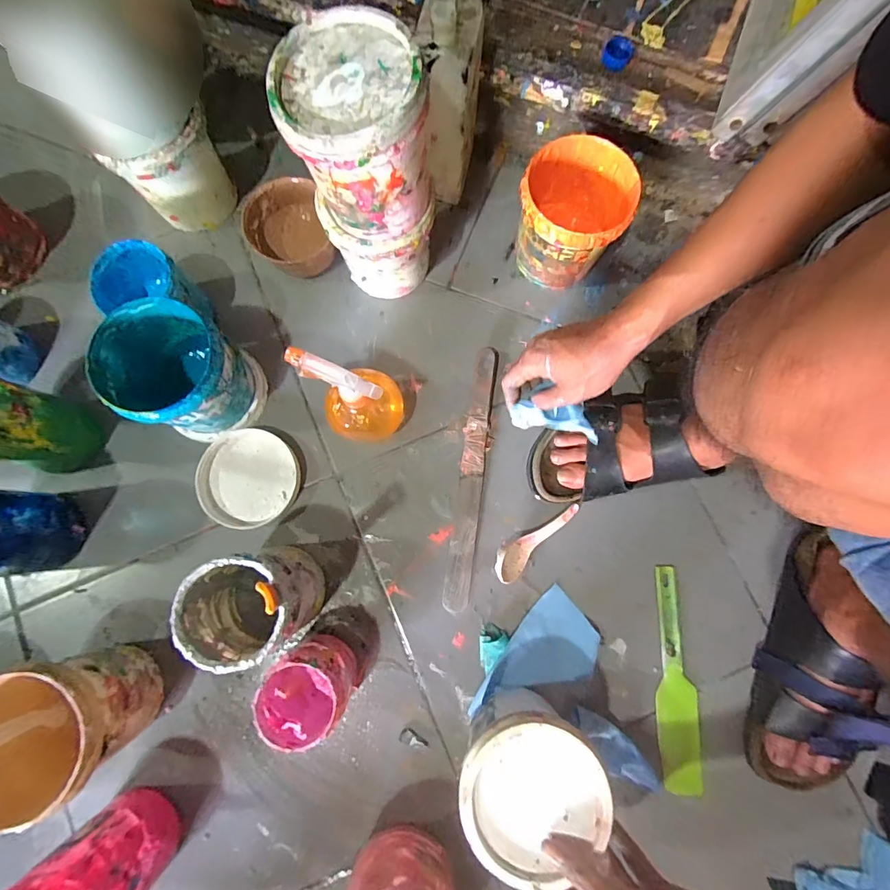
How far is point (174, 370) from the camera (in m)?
0.44
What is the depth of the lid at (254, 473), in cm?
53.4
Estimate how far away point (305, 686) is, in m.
0.42
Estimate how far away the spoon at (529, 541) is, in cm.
52.4
